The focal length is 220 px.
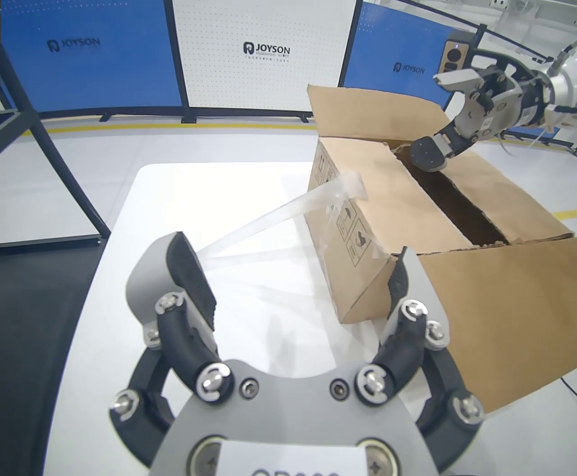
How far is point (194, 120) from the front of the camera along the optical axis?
6.802ft

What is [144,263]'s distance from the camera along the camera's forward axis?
0.082m

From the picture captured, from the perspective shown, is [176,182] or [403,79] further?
[403,79]

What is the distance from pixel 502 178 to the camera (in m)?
0.328

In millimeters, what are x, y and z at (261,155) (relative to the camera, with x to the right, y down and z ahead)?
(-277, -708, 1825)

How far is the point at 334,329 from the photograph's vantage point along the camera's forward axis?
301 millimetres

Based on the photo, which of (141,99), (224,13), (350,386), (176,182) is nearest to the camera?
(350,386)

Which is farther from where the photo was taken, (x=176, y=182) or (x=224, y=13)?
(x=224, y=13)

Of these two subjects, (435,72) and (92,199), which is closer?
(92,199)

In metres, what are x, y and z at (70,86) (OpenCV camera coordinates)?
(-1.912, -1.299, 1.659)

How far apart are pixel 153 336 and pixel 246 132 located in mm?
2269

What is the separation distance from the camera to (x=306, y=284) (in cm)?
34.4

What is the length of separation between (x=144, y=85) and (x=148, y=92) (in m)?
0.062

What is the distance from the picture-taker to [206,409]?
5.6 cm

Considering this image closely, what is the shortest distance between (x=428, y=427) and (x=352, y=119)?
393 millimetres

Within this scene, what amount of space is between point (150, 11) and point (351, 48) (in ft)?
5.505

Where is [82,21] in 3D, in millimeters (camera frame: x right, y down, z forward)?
(-1598, -1632, 1391)

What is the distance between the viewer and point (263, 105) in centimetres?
213.1

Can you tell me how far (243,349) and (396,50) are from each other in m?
2.797

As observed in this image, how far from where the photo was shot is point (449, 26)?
185.6 cm

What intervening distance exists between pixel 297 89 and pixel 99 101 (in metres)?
1.824

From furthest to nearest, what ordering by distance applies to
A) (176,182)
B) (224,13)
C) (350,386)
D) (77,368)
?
(224,13) > (176,182) > (77,368) > (350,386)

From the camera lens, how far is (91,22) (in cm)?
141.1
